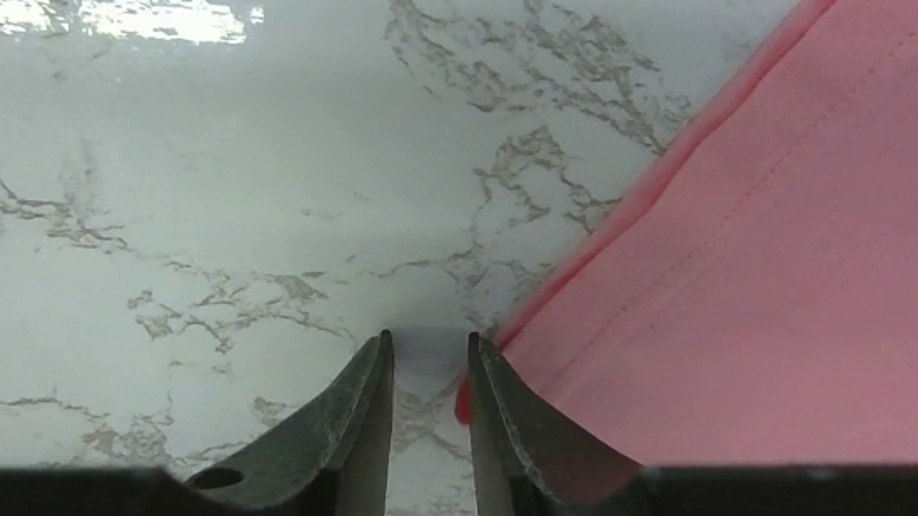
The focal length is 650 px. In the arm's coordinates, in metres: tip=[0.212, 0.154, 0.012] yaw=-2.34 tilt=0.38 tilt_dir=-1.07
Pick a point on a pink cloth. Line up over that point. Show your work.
Pink cloth: pixel (766, 308)
Where the gripper would land: (425, 346)
Error right in the image ≈ 0.082 m
Error up in the image ≈ 0.006 m
Image right, in the arm's axes = (cos(yaw), sin(yaw)) = (cos(-2.34), sin(-2.34)) = (-0.696, -0.718)
Image up, in the arm's axes = (-sin(yaw), cos(yaw)) = (0.718, -0.696)
Move = error right · image right + error up · image up = 0.082 · (-0.696, -0.718) + 0.006 · (0.718, -0.696) = (-0.053, -0.063) m
New position = tip + move = (0.212, 0.154) + (-0.053, -0.063) = (0.159, 0.091) m
Length of the move = √((-0.053)² + (-0.063)²) = 0.082 m
Already lined up (within 0.02 m)? 0.082 ≥ 0.02, so no
